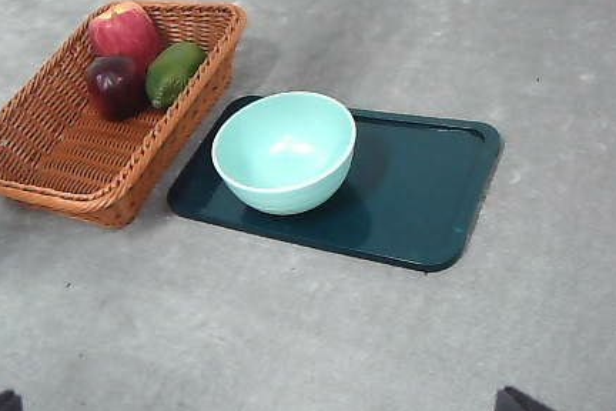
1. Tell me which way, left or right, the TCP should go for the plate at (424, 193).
In the photo, the plate is found to the right of the gripper.
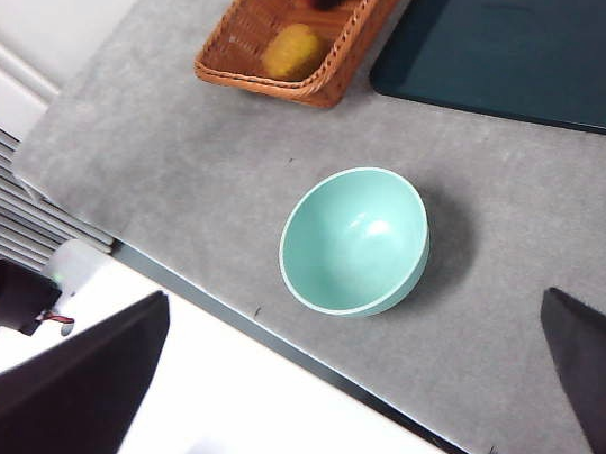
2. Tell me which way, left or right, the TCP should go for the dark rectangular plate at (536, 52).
In the photo, the dark rectangular plate is found to the right of the gripper.
